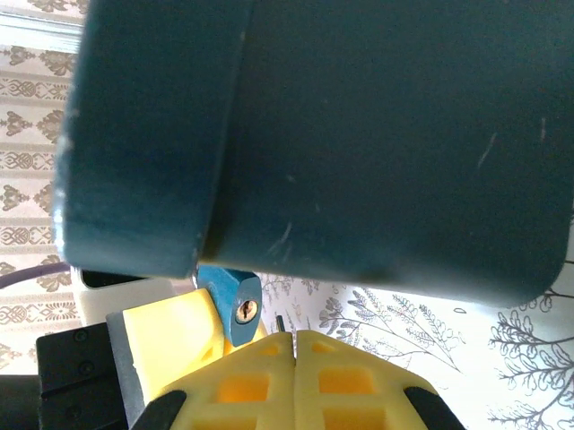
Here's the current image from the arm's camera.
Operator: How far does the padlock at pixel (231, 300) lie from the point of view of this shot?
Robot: 4.2 inches.
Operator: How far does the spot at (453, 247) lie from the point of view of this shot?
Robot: 2.4 inches.
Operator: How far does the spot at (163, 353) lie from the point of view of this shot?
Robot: 4.5 inches.
